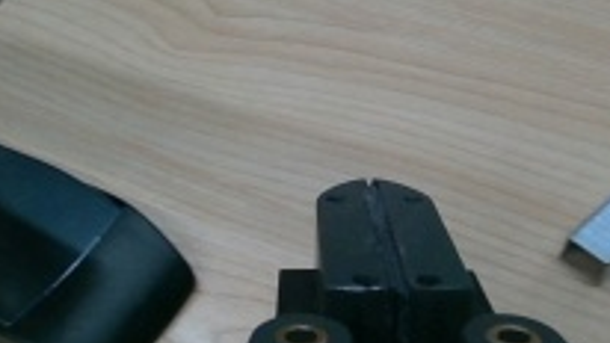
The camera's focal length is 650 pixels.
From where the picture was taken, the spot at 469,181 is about 19.4 cm away.
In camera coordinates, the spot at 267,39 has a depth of 24.9 cm.
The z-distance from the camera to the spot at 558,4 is 24.9 cm.
